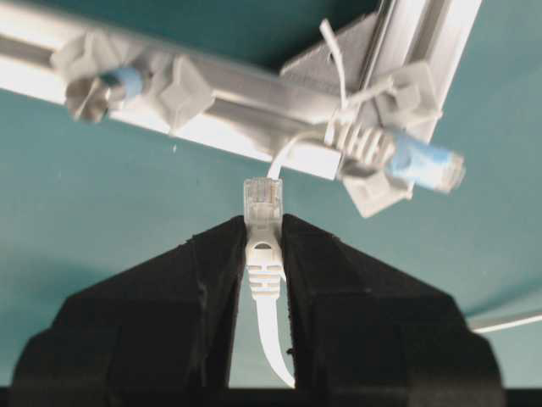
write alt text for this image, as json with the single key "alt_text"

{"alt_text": "close-up of dark gripper fingers pinching a white cable end, with metal rails and white clips on a teal surface behind"}

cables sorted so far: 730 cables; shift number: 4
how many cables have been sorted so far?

730 cables

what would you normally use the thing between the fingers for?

it's a cable connector, normally used to plug a cable into a matching socket.

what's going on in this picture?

a black two-fingered gripper is holding a white cable connector above a teal surface, with a metal rail frame and other cable ends near the top.

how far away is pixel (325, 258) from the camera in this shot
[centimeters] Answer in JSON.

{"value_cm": 10.7}

